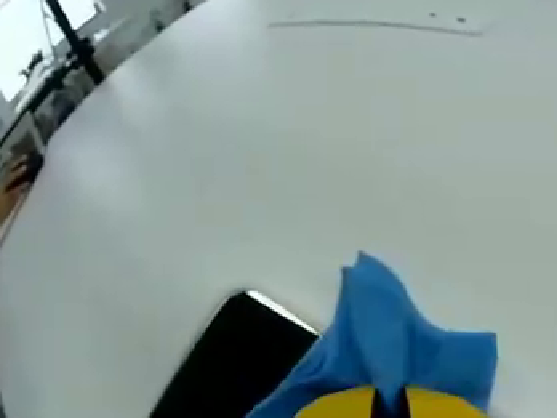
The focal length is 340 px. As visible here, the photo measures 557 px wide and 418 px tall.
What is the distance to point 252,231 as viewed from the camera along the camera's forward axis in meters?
0.204

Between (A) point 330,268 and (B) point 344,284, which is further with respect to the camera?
(A) point 330,268

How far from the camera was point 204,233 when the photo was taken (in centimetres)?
22.1

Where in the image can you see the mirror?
(228,399)

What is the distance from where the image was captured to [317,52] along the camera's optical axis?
0.320 metres

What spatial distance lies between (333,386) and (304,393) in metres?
0.013

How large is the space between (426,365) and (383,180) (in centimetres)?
11.5

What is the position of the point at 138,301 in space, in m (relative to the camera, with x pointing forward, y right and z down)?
(0.213, -0.099, 0.059)

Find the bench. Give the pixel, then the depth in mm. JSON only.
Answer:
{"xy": [484, 135], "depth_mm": 178}

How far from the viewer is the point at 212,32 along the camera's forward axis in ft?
1.711

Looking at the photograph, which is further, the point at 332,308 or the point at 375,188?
the point at 375,188

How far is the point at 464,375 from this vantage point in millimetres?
90

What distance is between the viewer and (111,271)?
0.245 metres

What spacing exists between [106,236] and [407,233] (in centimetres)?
25.0

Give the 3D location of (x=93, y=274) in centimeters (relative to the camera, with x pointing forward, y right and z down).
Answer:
(25.5, -16.2, 4.9)

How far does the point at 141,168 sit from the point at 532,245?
323mm

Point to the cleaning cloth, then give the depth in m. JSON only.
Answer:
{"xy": [380, 343], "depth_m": 0.107}

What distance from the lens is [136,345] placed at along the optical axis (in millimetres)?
193

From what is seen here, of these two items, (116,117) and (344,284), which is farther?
(116,117)

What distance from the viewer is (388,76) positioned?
25.1 centimetres
